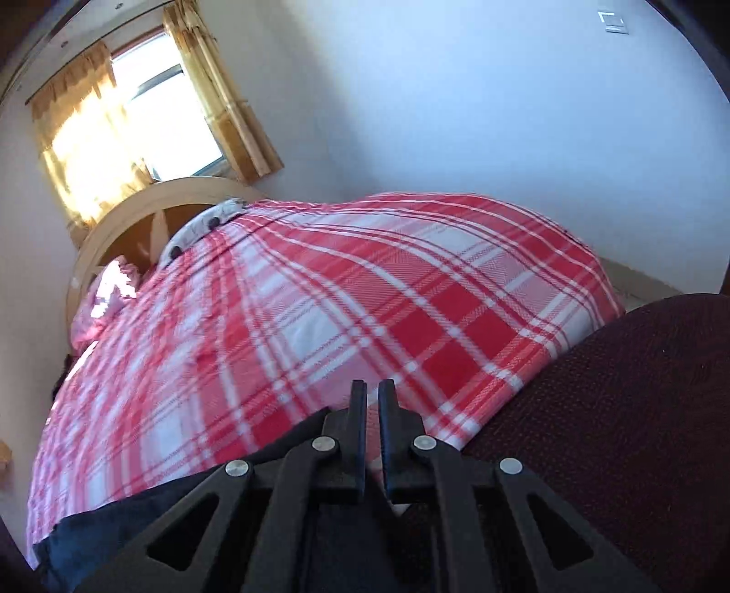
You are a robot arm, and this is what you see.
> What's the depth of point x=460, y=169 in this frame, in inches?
Approx. 44.3 inches
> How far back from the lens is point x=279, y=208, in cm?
Approx. 107.2 centimeters
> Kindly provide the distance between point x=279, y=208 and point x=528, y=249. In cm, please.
Approx. 106.4 centimeters
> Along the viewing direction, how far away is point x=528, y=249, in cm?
Approx. 22.4 centimeters
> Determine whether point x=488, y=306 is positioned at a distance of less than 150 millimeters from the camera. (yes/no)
No
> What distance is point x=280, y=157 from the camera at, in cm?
Approx. 163.9 centimeters
